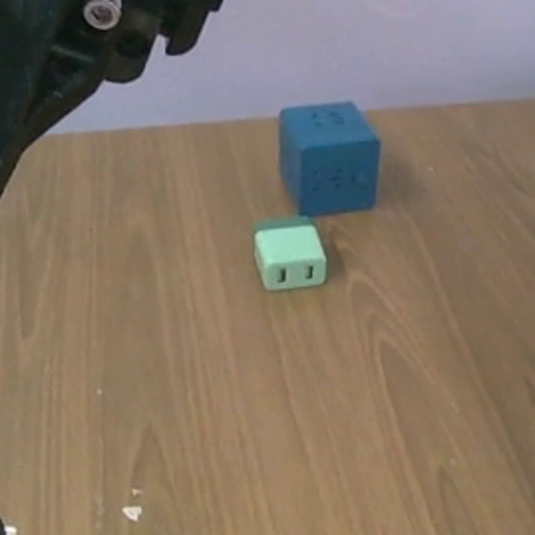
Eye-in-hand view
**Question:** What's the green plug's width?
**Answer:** 1.7 inches

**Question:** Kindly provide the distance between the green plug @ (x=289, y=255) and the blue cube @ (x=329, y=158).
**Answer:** 3.5 inches

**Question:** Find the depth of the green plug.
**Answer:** 19.4 inches

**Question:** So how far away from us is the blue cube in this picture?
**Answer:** 21.4 inches

